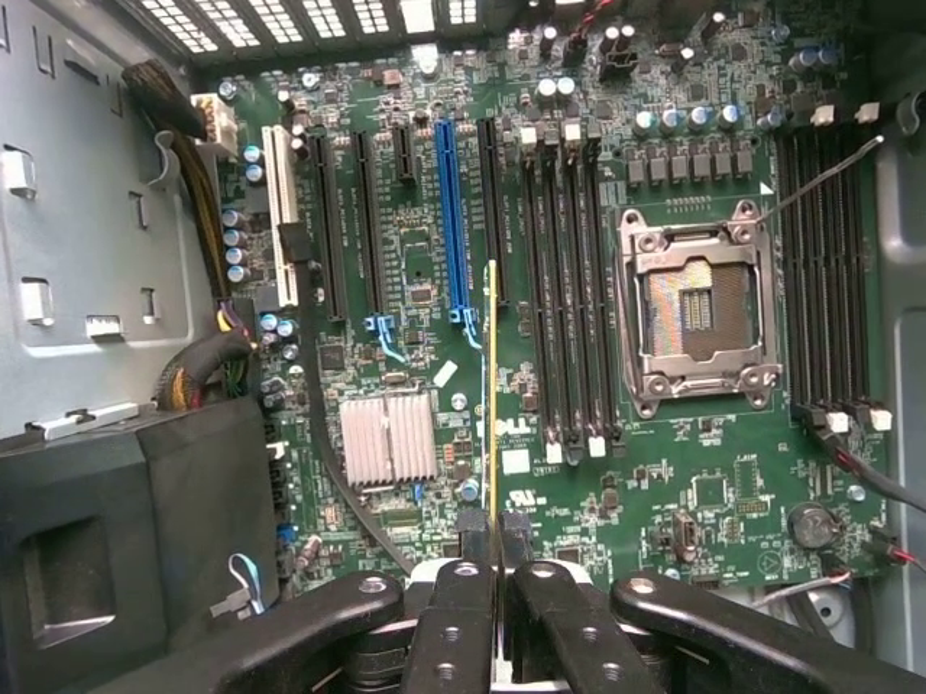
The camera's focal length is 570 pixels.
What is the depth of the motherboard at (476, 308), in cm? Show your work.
Actual size ~ 30.5 cm
Edges: (259, 324), (876, 280)
Size in pixels = sqrt((876 - 259)**2 + (324 - 280)**2) = 619 px
Distance = focal length * actual size / size in pixels = 570 * 30.5 / 619 = 28.1 cm
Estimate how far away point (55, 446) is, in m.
0.156
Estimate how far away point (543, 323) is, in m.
0.281
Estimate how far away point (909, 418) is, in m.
0.270
